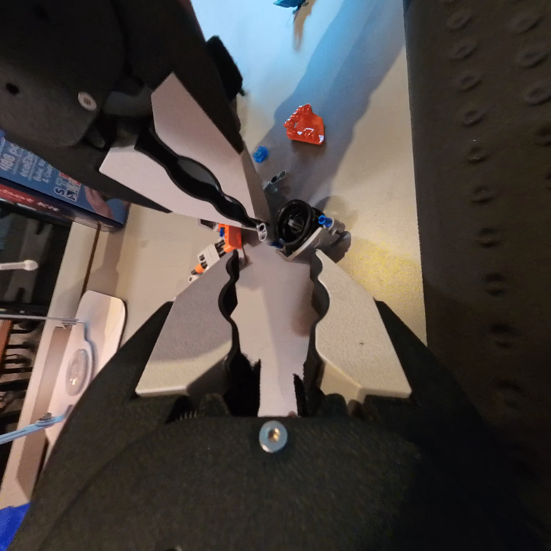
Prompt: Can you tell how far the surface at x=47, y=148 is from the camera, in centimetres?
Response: 10.5

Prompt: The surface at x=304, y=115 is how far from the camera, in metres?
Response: 0.198

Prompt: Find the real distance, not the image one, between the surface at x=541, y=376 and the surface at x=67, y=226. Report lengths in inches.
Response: 67.1

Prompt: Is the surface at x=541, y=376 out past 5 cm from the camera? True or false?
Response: true

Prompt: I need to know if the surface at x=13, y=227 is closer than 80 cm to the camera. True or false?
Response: false

